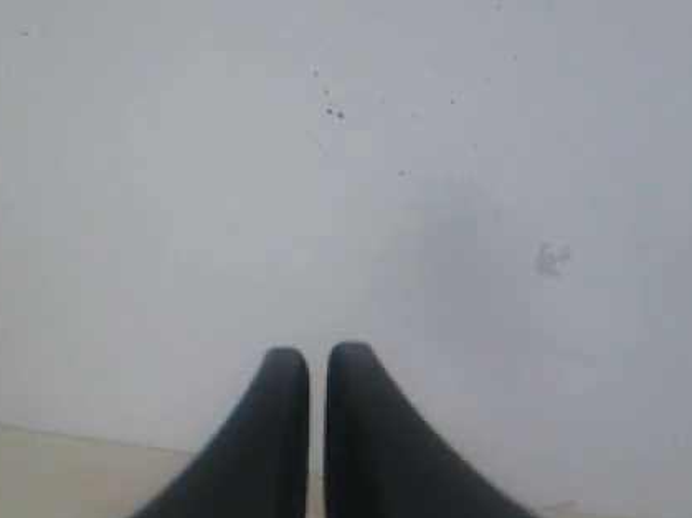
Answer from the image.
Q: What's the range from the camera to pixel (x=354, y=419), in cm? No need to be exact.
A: 9cm.
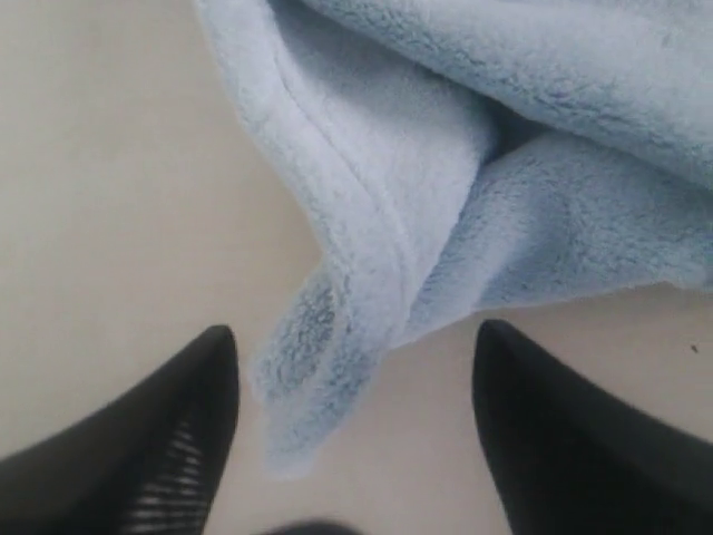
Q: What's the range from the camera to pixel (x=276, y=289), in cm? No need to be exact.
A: 21cm.
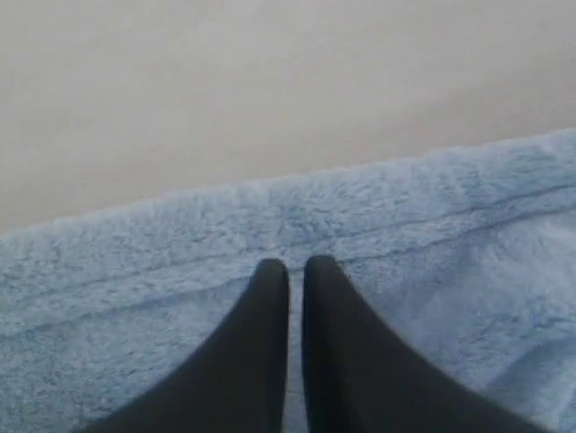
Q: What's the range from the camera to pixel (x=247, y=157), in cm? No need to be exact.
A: 16cm.
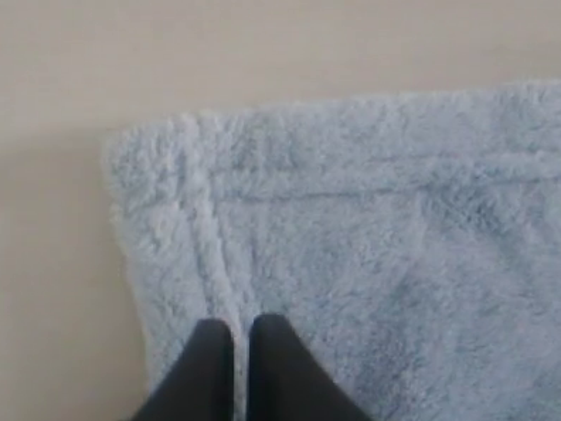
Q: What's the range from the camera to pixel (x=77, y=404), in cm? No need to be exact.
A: 15cm.
